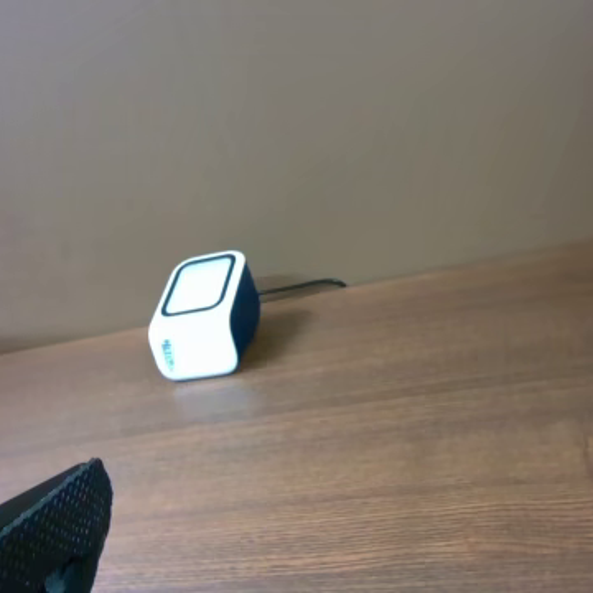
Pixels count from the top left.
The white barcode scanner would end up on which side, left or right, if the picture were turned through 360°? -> Left.
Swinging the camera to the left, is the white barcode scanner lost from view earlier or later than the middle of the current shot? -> Later.
